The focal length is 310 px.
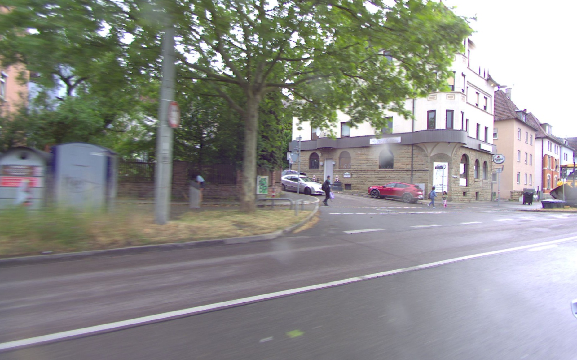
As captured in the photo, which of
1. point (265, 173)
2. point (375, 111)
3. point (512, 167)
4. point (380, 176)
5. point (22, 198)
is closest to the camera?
point (22, 198)

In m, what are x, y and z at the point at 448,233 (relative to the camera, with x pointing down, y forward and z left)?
(1.51, 8.97, -4.73)

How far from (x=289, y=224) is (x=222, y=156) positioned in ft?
31.8

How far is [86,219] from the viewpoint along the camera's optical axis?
19.9 ft

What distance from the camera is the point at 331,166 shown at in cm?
3340

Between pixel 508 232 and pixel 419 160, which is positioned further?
pixel 419 160

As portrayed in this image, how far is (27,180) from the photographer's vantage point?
21.9 ft

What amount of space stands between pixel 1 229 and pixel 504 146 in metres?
47.3

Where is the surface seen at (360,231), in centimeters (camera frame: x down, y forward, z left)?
(142, 878, -208)

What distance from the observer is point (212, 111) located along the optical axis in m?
15.2

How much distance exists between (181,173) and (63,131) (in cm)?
558

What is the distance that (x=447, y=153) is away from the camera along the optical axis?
27.1 meters

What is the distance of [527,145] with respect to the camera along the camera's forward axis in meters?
44.0

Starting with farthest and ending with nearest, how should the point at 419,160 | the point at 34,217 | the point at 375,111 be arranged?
the point at 419,160, the point at 375,111, the point at 34,217

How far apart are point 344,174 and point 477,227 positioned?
2176 centimetres

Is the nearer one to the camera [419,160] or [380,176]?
[419,160]

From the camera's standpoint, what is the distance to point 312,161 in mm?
37910

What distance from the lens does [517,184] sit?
134 feet

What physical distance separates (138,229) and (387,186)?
70.8 feet

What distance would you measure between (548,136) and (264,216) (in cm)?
6141

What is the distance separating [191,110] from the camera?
15.0 m

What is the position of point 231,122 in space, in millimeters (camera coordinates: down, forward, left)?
(-3020, 16662, 3143)

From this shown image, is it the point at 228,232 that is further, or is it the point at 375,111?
the point at 375,111
